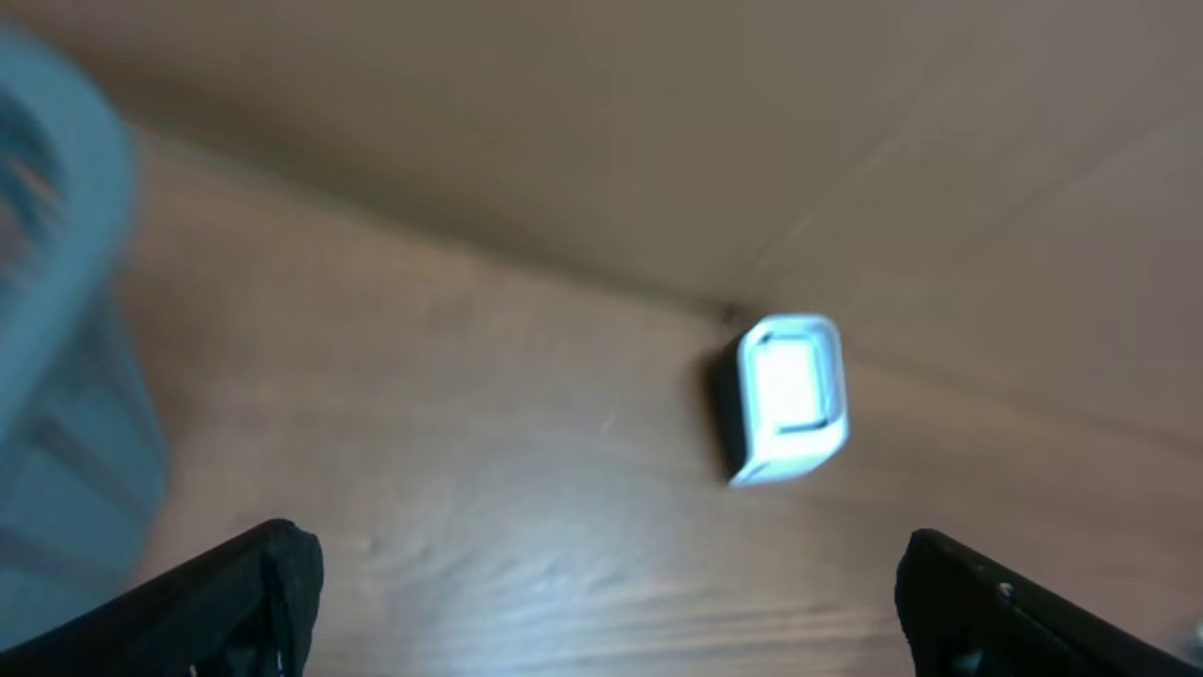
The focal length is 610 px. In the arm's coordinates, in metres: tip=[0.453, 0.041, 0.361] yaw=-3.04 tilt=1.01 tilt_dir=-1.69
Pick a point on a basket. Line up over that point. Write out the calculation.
Basket: at (81, 435)
Where the gripper would land: (411, 652)
Error right in the picture ≈ -0.156 m
Error up in the picture ≈ 0.069 m
Picture right, in the arm's axes = (cos(yaw), sin(yaw)) = (cos(-3.04), sin(-3.04)) = (-0.995, -0.101)
Picture up, in the arm's axes = (-sin(yaw), cos(yaw)) = (0.101, -0.995)
Move = error right * picture right + error up * picture up = -0.156 * (-0.995, -0.101) + 0.069 * (0.101, -0.995) = (0.162, -0.053) m
Goal = tip + move = (0.453, 0.041) + (0.162, -0.053) = (0.615, -0.012) m
Distance to move = sqrt(0.162^2 + (-0.053)^2) = 0.170 m
Lined up before the move (within 0.02 m)? 0.170 >= 0.02, so no
